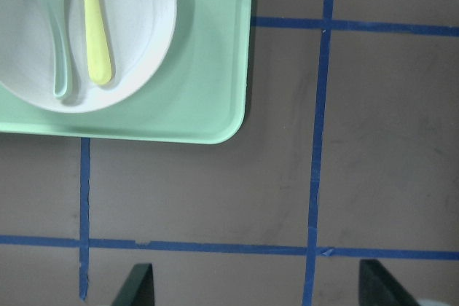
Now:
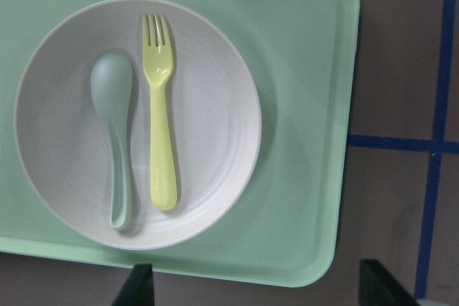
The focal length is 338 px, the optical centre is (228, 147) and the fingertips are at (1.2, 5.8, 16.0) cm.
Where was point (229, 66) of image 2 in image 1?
out of view
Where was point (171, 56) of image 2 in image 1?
out of view
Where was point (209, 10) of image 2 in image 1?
out of view
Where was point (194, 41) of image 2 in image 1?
out of view
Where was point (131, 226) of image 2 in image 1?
[73, 98]
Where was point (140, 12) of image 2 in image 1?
out of view
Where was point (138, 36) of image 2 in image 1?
out of view
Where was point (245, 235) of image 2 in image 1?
[173, 106]
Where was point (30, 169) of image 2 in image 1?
out of view
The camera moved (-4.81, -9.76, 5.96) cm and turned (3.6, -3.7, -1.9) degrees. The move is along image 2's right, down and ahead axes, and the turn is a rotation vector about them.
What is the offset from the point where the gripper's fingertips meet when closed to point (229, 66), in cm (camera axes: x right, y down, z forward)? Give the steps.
In image 1: out of view, so can't triangulate
Estimated depth ≈ 27.0 cm
Right of the camera = (x − centre x) × depth ÷ focal length = (229 − 228) × 27.0 ÷ 338 = 0.1 cm
Down from the camera = (y − centre y) × depth ÷ focal length = (66 − 147) × 27.0 ÷ 338 = -6.5 cm
From the fingertips = (right, down, depth) − fingertips = (0.1, -6.5, 27.0) − (1.2, 5.8, 16.0) = (-1.1, -12.3, 11.0) cm
Between the fingers? no
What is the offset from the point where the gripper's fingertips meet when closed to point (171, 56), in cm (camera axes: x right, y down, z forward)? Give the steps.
In image 1: out of view, so can't triangulate
Estimated depth ≈ 28.0 cm
Right of the camera = (x − centre x) × depth ÷ focal length = (171 − 228) × 28.0 ÷ 338 = -4.7 cm
Down from the camera = (y − centre y) × depth ÷ focal length = (56 − 147) × 28.0 ÷ 338 = -7.5 cm
From the fingertips = (right, down, depth) − fingertips = (-4.7, -7.5, 28.0) − (1.2, 5.8, 16.0) = (-5.9, -13.3, 12.0) cm
Between the fingers? no
